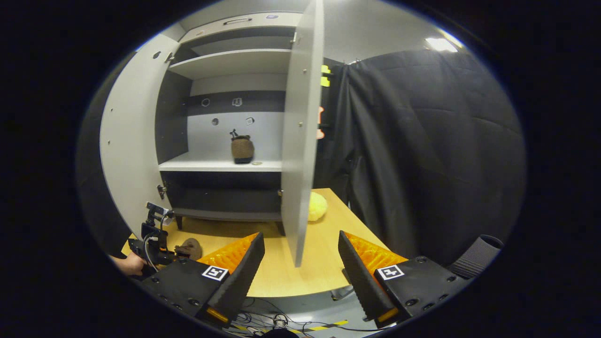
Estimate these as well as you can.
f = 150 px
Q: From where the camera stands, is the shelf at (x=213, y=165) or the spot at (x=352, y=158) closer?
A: shelf at (x=213, y=165)
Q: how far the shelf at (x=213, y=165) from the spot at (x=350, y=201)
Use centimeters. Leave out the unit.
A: 101.7
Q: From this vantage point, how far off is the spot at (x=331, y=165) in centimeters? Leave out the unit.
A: 124.2
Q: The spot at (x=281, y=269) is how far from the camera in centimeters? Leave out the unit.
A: 38.6
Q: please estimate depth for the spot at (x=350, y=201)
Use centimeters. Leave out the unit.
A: 113.0
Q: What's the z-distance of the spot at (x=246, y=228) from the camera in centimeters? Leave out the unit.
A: 55.6
